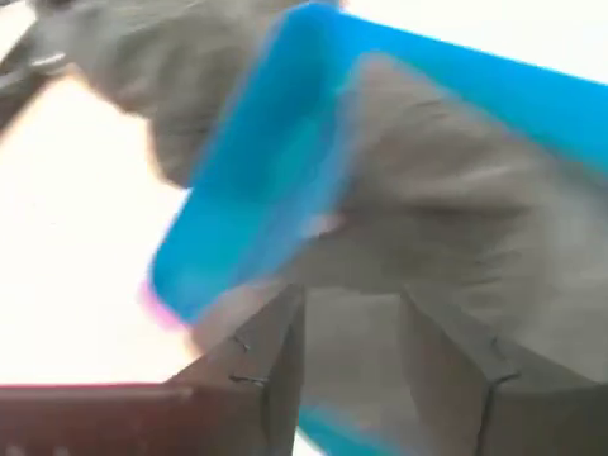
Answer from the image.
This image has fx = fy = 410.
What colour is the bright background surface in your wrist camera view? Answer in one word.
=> White
Is it more than 6 cm from the camera to point (20, 432)?
=> no
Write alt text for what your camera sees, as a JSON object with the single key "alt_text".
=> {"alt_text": "Blurry view past gripper fingers of a blue container with grey-brown, cloth-like material in it and more beside it."}
For point (90, 238) and the blue bin located at (246, 209), which is farther from the camera?
=> point (90, 238)
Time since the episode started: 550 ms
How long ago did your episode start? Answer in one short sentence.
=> The episode started 550 ms ago.
In this picture, how far from the camera is point (218, 214)?
=> 25.4 cm
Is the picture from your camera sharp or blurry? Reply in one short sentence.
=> The picture is quite blurry.
